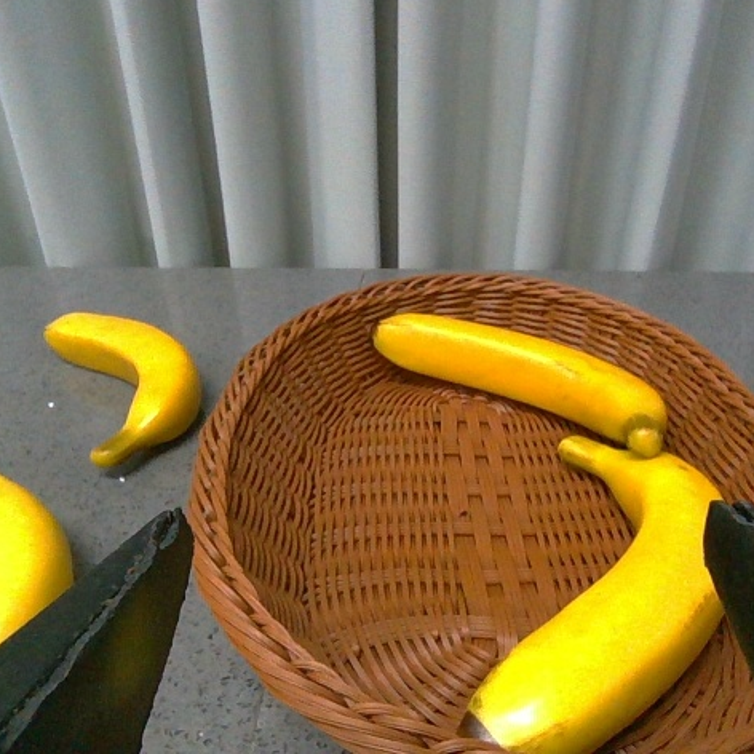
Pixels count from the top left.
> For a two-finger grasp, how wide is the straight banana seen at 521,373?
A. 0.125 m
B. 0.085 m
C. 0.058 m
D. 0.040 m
D. 0.040 m
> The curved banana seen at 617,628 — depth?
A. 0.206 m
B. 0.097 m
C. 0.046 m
A. 0.206 m
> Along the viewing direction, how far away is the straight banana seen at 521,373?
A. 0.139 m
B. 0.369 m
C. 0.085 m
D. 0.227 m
B. 0.369 m
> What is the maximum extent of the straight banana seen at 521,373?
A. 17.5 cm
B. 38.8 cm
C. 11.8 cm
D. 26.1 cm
A. 17.5 cm
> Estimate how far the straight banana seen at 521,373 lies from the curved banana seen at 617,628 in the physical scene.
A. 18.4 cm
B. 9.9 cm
A. 18.4 cm
